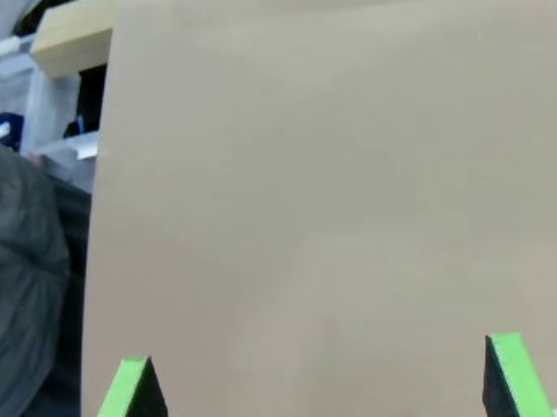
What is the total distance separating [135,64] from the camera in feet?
2.096

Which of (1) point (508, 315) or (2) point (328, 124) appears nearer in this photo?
(1) point (508, 315)

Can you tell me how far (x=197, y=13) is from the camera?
2.115 feet

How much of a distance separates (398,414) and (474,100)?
293 mm

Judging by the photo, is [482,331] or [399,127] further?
[399,127]

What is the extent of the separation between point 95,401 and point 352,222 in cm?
28.6

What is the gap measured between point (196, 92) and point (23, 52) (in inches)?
59.35

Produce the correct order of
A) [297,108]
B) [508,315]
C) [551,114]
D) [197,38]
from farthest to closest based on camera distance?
[197,38] → [297,108] → [551,114] → [508,315]

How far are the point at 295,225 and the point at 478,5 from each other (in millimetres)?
299

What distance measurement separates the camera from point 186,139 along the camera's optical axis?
23.06 inches

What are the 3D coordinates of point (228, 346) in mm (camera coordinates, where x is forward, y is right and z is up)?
(499, -43, -118)

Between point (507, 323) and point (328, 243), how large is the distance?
167 millimetres

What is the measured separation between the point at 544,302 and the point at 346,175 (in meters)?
0.208

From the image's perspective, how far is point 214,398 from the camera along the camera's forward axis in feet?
1.590

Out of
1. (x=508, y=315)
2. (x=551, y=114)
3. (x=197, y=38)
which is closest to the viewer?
(x=508, y=315)

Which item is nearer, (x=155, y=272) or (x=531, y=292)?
(x=531, y=292)

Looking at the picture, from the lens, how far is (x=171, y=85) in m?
0.615

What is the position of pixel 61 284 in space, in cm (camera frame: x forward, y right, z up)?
(67.5, -26.1, -9.1)

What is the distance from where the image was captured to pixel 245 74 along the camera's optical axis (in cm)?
59.9

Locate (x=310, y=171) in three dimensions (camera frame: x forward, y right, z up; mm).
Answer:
(541, 29, 34)

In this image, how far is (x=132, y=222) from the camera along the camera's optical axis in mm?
565

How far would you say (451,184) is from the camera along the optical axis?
50.5 cm

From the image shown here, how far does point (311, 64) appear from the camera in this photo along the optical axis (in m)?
0.585
